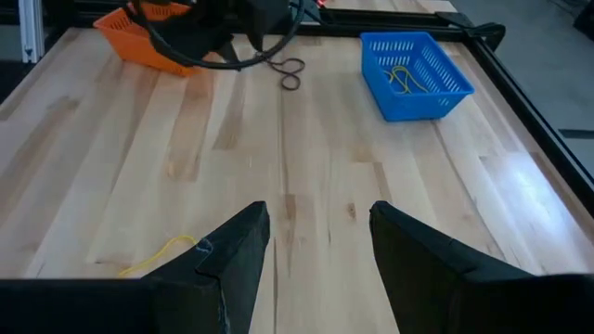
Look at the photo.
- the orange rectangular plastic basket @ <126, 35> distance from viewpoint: 42 centimeters
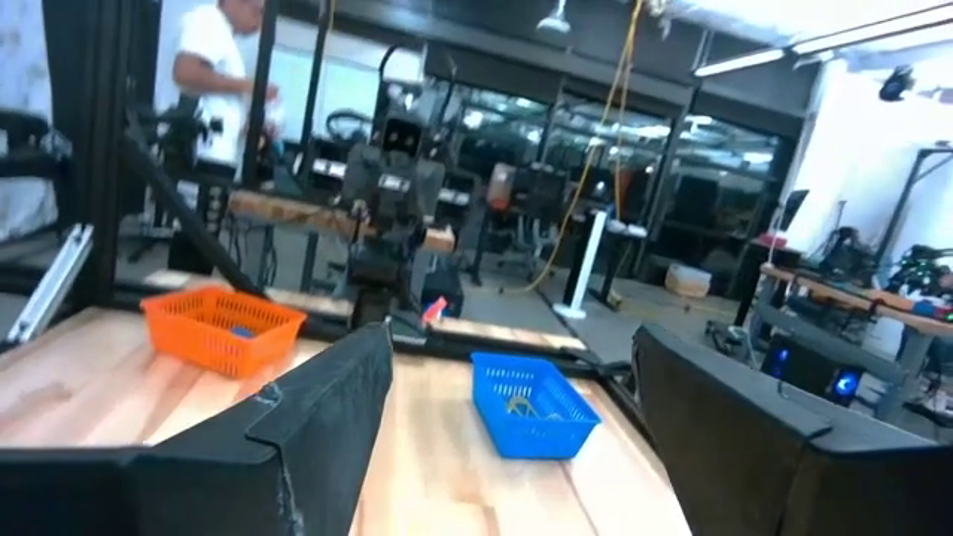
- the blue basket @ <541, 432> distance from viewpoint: 50 centimeters
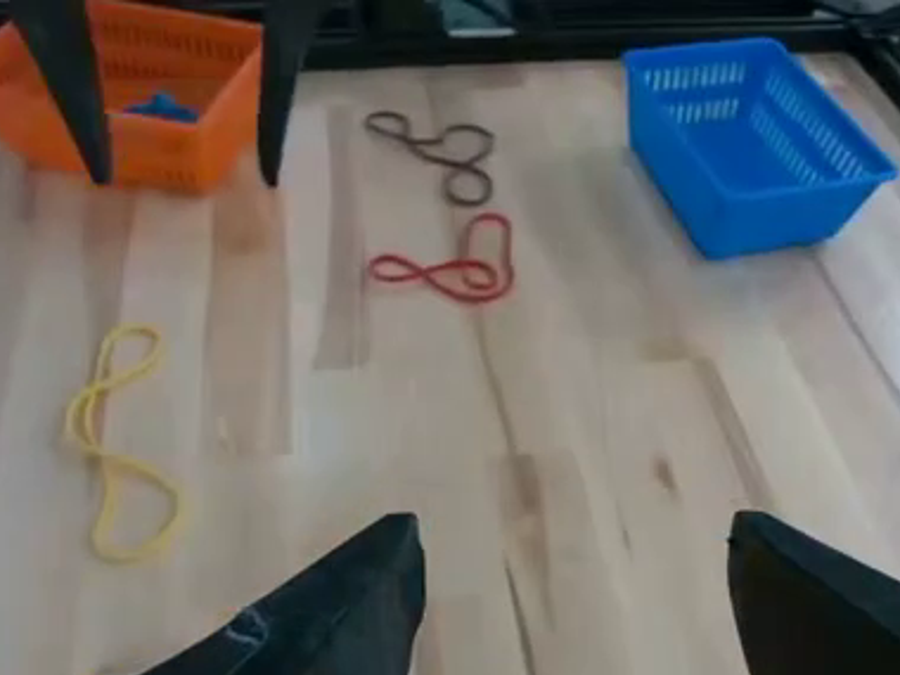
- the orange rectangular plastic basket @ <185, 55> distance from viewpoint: 50 centimeters
